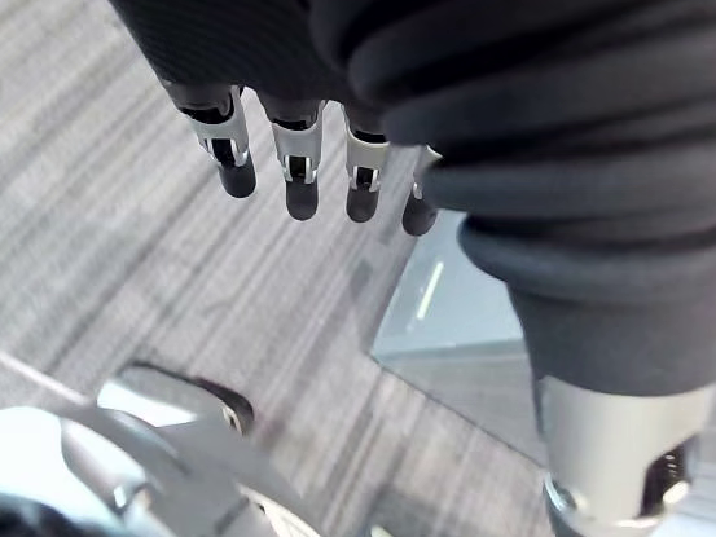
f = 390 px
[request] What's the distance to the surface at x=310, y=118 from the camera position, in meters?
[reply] Measured from the camera, the surface at x=310, y=118 is 0.148 meters away.
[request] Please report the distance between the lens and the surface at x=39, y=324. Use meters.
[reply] The surface at x=39, y=324 is at a depth of 0.528 meters.
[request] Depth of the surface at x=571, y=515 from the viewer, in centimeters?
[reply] Seen from the camera, the surface at x=571, y=515 lies at a depth of 11.3 centimeters.
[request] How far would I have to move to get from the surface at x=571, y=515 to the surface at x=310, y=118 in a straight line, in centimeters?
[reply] A string stretched from the surface at x=571, y=515 to the surface at x=310, y=118 would measure 15.7 centimeters.
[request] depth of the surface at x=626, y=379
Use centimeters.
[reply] Looking through the camera, the surface at x=626, y=379 is about 6.8 centimeters away.
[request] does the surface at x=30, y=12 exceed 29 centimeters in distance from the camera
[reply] Yes.
